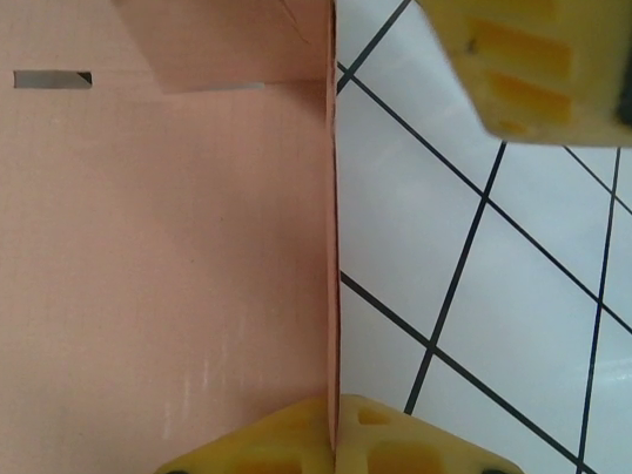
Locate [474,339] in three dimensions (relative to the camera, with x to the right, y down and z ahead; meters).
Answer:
(0.074, 0.048, 0.213)

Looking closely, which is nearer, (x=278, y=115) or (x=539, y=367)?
(x=278, y=115)

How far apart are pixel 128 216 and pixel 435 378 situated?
140 mm

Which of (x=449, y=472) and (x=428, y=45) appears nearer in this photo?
(x=449, y=472)

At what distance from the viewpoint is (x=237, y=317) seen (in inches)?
4.48

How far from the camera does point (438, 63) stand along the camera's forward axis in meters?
0.283

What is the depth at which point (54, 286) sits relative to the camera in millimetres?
113

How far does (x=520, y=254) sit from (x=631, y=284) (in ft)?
0.349

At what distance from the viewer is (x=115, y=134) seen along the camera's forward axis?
12.5cm

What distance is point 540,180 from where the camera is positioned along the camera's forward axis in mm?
291

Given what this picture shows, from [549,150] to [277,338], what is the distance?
27.0 cm

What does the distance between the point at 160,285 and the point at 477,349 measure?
0.507 ft

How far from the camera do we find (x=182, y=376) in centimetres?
11.0

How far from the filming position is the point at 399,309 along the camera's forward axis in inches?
7.84

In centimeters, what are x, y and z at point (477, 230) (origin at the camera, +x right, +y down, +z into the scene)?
(8.5, -0.3, 24.4)

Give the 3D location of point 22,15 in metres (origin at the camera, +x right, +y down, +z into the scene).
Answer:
(-0.082, -0.062, 0.131)

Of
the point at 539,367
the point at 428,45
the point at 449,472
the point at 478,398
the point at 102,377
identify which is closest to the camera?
the point at 449,472

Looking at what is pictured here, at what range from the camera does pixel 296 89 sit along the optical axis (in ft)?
0.434

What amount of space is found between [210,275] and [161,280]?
1.2 cm

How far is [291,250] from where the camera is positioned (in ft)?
0.384

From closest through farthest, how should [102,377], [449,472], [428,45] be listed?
[449,472] → [102,377] → [428,45]

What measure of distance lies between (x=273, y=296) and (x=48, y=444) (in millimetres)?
61

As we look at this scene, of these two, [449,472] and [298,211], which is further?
[298,211]
